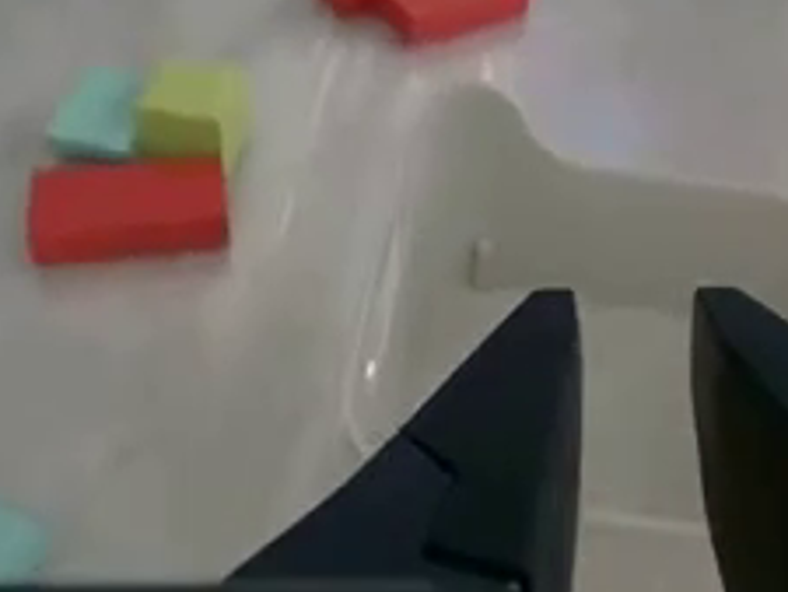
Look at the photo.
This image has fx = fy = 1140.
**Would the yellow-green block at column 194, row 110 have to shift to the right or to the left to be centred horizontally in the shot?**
right

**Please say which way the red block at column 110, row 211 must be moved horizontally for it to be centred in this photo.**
right

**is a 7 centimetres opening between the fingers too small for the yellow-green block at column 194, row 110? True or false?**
false

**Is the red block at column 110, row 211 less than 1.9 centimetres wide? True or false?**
false

